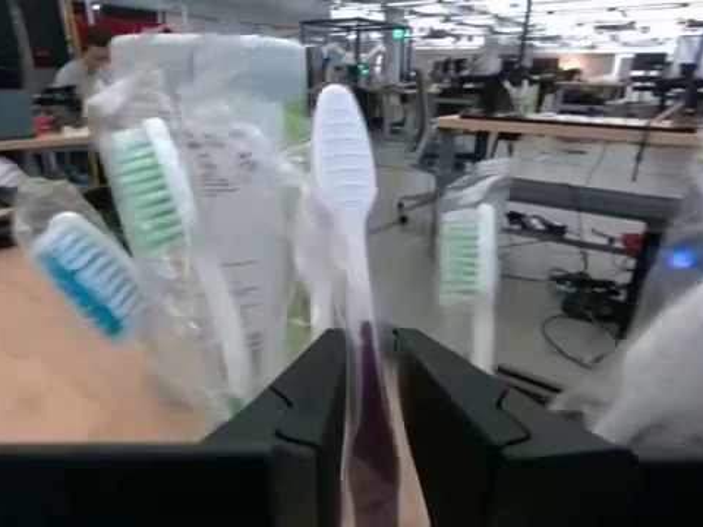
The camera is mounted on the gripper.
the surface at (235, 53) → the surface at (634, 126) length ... 2.285 metres.
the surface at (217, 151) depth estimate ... 0.230 metres.
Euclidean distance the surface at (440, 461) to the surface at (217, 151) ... 0.193 metres.
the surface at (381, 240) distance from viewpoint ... 3.072 metres.
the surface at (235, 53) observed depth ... 0.219 metres.
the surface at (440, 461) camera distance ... 0.079 metres.
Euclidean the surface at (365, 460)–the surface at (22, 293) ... 0.449 metres.
